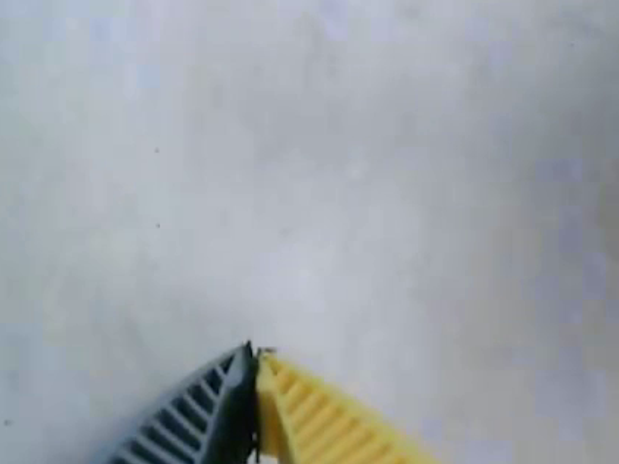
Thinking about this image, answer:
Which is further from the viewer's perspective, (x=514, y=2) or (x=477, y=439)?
(x=514, y=2)

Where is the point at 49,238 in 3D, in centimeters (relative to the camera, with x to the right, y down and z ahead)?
(-6.0, 0.2, 15.2)

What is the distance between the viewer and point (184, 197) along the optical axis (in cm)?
15.4

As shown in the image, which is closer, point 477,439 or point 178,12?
point 477,439

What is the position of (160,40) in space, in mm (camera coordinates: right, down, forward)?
(-36, -47, 163)

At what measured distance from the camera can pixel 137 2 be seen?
16.6 centimetres

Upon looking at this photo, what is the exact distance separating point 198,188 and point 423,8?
0.070 m

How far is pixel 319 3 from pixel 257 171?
0.045 metres

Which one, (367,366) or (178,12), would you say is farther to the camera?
(178,12)

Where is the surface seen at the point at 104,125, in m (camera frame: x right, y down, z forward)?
(-0.049, -0.025, 0.158)

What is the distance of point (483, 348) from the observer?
14.5 cm

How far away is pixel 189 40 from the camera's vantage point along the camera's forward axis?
16.3 cm

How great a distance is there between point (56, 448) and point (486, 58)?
132 mm

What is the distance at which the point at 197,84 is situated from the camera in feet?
0.526

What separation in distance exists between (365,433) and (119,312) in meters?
0.071

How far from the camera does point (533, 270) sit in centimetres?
14.9

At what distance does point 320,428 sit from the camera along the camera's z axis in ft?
0.342

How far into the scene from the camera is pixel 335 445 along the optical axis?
100mm

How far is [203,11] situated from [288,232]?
0.196 feet

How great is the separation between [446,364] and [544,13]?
0.288 feet

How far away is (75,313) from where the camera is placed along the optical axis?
0.148 meters
